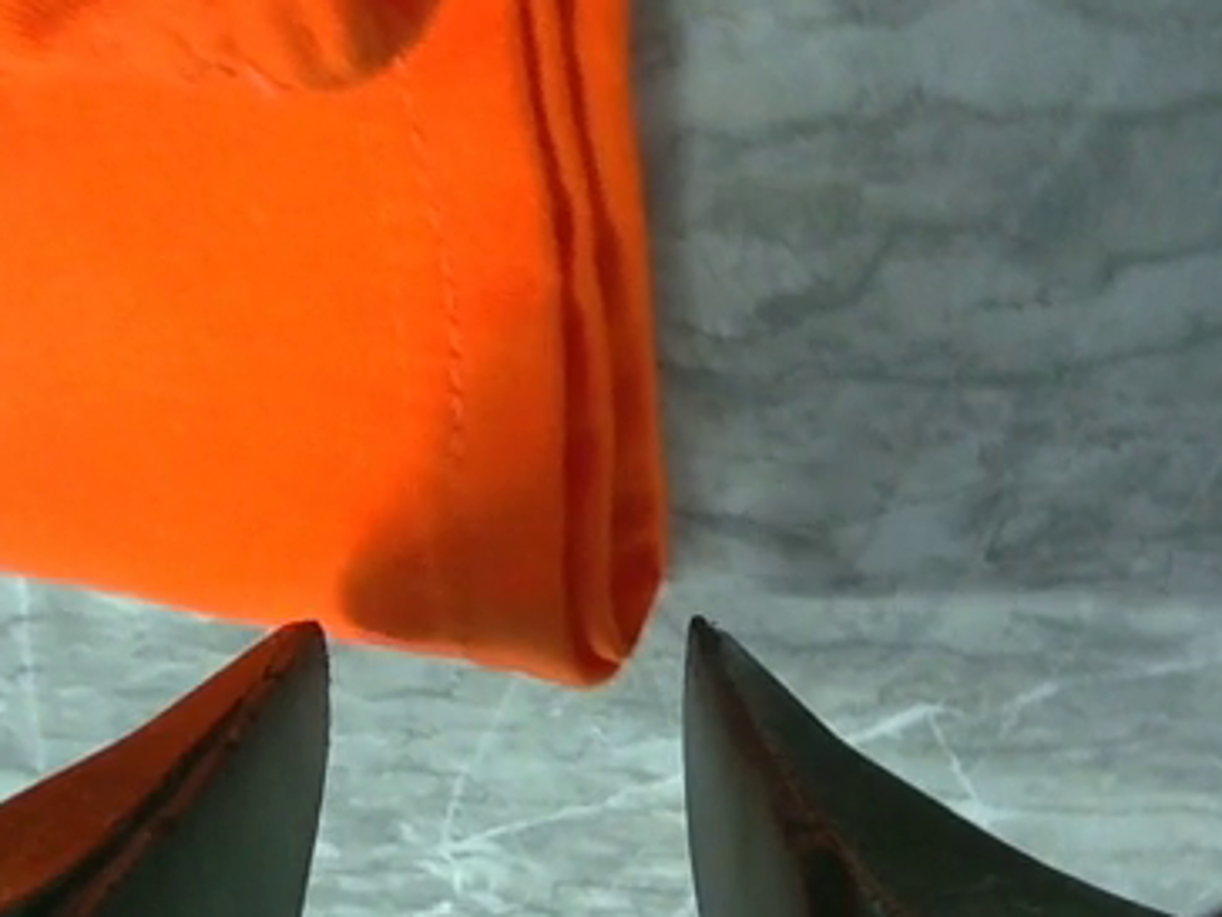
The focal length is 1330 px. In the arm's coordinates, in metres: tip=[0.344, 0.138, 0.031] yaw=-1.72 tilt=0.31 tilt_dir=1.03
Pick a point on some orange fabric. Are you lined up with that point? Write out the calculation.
Orange fabric: pixel (38, 129)
Where the gripper would land: (515, 616)
Offset right in the image ≈ -0.050 m
Offset up in the image ≈ 0.053 m
Image right, in the arm's axes = (cos(yaw), sin(yaw)) = (cos(-1.72), sin(-1.72)) = (-0.149, -0.989)
Image up, in the arm's axes = (-sin(yaw), cos(yaw)) = (0.989, -0.149)
Move = offset right × image right + offset up × image up = -0.050 × (-0.149, -0.989) + 0.053 × (0.989, -0.149) = (0.060, 0.042) m
New position = tip + move = (0.344, 0.138) + (0.060, 0.042) = (0.404, 0.180) m
Distance to move = √(0.060² + 0.042²) = 0.073 m
Lined up (within 0.02 m)? 0.073 ≥ 0.02, so no
